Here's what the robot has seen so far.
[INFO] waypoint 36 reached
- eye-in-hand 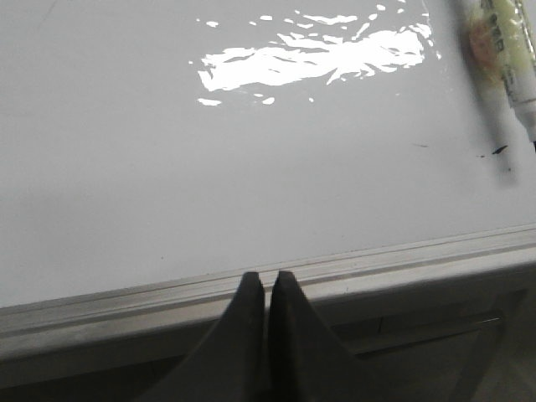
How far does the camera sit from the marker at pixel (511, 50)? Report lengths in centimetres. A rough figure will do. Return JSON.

{"value_cm": 19}

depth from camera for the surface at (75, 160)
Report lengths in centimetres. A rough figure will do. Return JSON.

{"value_cm": 18}

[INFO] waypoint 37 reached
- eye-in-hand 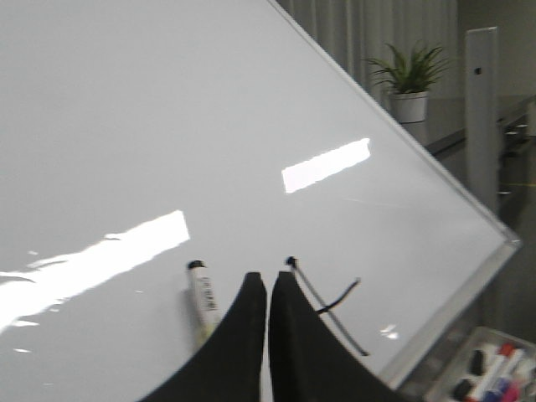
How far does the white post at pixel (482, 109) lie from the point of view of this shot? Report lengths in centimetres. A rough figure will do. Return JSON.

{"value_cm": 57}

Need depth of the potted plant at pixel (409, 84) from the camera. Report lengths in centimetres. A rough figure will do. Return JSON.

{"value_cm": 187}

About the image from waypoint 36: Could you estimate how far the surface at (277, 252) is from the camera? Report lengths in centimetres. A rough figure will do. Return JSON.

{"value_cm": 18}

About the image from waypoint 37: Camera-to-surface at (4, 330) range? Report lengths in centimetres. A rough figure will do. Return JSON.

{"value_cm": 25}

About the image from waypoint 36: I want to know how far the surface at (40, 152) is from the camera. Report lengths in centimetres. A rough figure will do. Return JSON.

{"value_cm": 18}

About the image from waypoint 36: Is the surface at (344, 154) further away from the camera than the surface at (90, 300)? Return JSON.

{"value": true}

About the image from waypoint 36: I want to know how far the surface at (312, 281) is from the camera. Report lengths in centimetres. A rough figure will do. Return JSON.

{"value_cm": 17}

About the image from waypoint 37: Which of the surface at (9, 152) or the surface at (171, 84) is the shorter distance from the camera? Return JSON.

{"value": "surface at (9, 152)"}

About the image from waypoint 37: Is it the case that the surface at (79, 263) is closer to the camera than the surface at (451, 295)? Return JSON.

{"value": true}

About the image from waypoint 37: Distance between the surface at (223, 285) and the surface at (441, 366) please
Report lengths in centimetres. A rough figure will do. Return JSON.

{"value_cm": 38}

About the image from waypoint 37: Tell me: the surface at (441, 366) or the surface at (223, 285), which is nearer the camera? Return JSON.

{"value": "surface at (223, 285)"}

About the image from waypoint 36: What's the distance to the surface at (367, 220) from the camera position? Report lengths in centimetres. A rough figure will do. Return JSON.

{"value_cm": 19}

